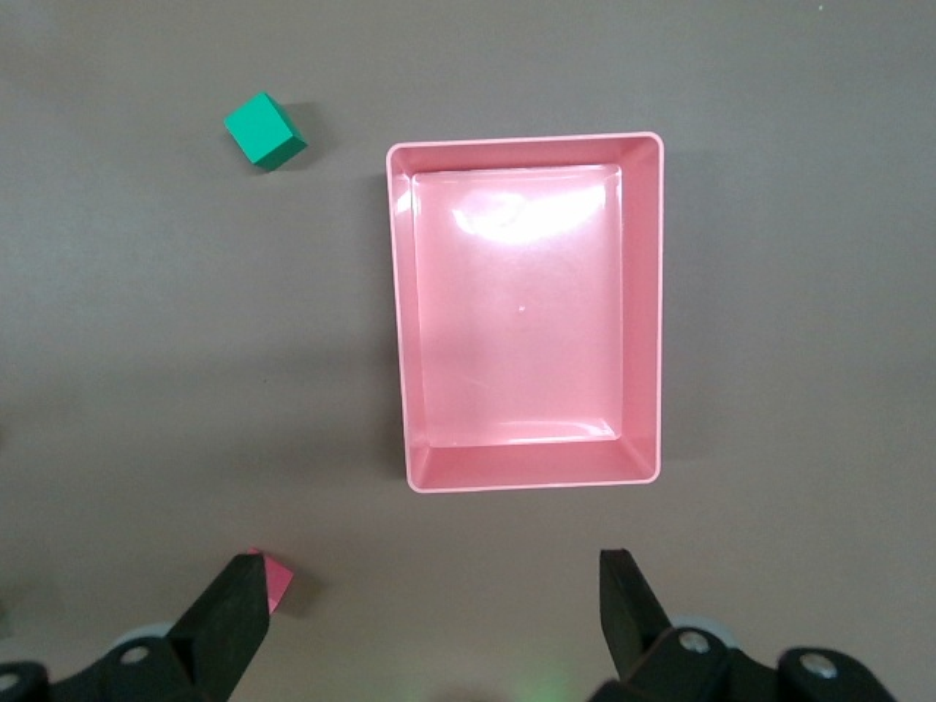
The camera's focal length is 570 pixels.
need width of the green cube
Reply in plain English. I'd estimate 5.3 centimetres.
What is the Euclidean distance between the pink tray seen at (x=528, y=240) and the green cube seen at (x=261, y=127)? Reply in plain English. Just about 28.5 centimetres.
